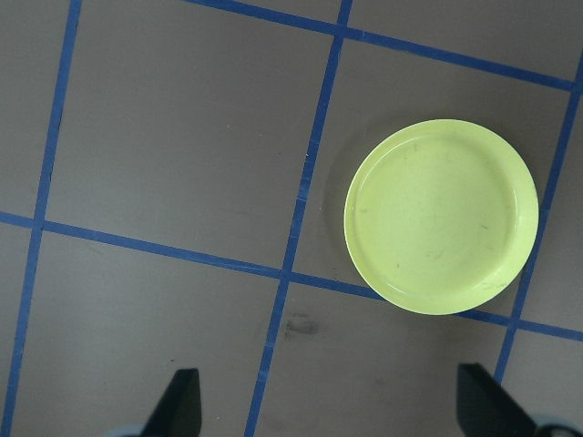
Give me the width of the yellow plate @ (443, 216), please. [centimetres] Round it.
Looks like 19 centimetres.
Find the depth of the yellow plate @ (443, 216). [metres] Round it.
Its depth is about 0.41 metres.
